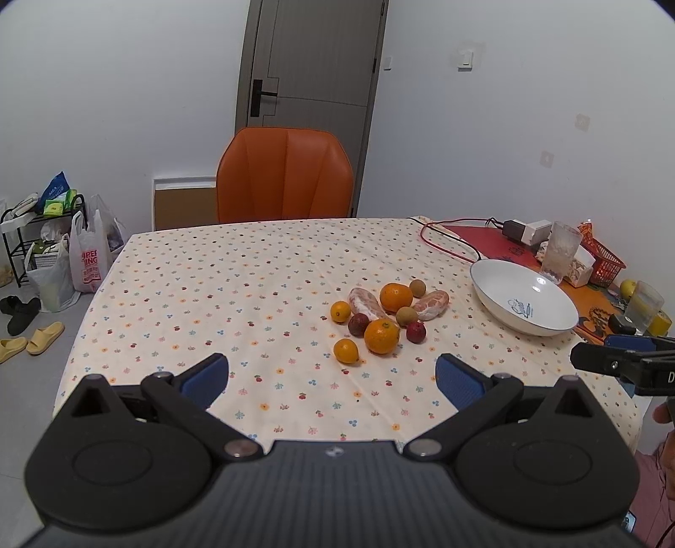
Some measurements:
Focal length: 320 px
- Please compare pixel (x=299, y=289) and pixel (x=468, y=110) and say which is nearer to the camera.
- pixel (x=299, y=289)
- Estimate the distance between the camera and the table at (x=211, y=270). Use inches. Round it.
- 18 inches
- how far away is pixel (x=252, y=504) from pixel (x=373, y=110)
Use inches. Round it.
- 87 inches
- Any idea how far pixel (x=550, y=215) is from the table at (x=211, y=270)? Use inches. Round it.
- 42 inches
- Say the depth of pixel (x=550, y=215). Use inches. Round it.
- 35 inches
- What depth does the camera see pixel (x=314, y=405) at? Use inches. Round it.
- 11 inches
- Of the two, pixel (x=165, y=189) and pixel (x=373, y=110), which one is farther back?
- pixel (x=373, y=110)
